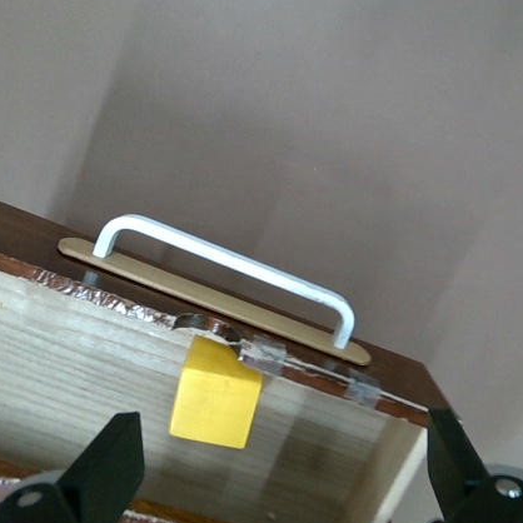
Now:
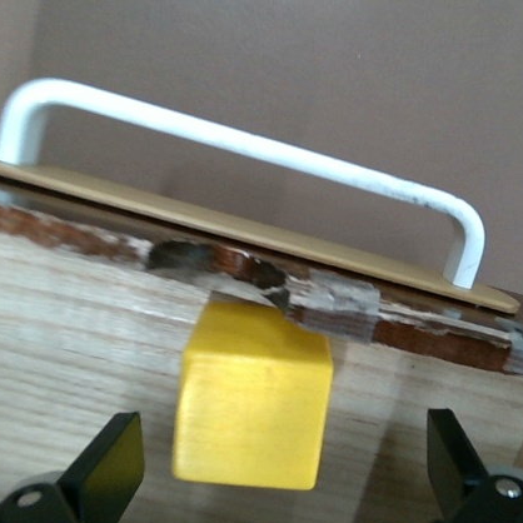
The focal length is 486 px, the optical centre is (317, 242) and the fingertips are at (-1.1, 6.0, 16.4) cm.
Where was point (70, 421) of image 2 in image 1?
[102, 396]
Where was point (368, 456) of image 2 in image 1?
[281, 436]
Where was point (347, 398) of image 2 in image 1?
[272, 400]
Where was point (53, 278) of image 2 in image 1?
[104, 311]
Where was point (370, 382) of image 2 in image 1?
[288, 392]
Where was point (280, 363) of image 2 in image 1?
[233, 379]
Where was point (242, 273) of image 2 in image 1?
[218, 331]
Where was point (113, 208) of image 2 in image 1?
[151, 288]
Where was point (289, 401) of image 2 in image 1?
[236, 400]
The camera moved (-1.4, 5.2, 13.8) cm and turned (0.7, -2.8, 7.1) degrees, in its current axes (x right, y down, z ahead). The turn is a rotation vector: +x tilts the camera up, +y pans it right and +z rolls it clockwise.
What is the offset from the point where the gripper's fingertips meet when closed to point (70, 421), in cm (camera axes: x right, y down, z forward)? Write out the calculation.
Match in image 1: (102, 396)
Lens distortion: small
Without the rotation = (102, 396) rotated by (-0.7, 2.8, -7.1) degrees = (149, 423)
Disparity in x = 149 − 70 = 79 px
Pixels from centre = 149 − 317 = -168 px
Depth = (focal length × move right − pixels from centre × move ahead) / disparity = (486 × (-1.4) − (-168) × 13.8) / 79 = (-680.4 − (-2318.4)) / 79 = 1638 / 79 = 20.7 cm
Right of the camera = (x − centre x) × depth / focal length = (70 − 317) × 20.7 / 486 = -10.5 cm
Down from the camera = (y − centre y) × depth / focal length = (421 − 242) × 20.7 / 486 = 7.6 cm
From the fingertips = (right, down, depth) − fingertips = (-10.5, 7.6, 20.7) − (-1.1, 6.0, 16.4) = (-9.4, 1.6, 4.3) cm
Is that point where the fingertips would close? no
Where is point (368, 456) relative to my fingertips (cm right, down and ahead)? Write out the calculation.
Match in image 1: (281, 436)
Lens distortion: small
Without the rotation = (281, 436) rotated by (-0.7, 2.8, -7.1) degrees = (329, 444)
Disparity in x = 329 − 368 = -39 px
Pixels from centre = 329 − 317 = 12 px
Depth = (focal length × move right − pixels from centre × move ahead) / disparity = (486 × (-1.4) − 12 × 13.8) / (-39) = (-680.4 − 165.6) / (-39) = -846 / (-39) = 21.7 cm
Right of the camera = (x − centre x) × depth / focal length = (368 − 317) × 21.7 / 486 = 2.3 cm
Down from the camera = (y − centre y) × depth / focal length = (456 − 242) × 21.7 / 486 = 9.6 cm
From the fingertips = (right, down, depth) − fingertips = (2.3, 9.6, 21.7) − (-1.1, 6.0, 16.4) = (3.4, 3.6, 5.3) cm
Is that point where the fingertips would close? no
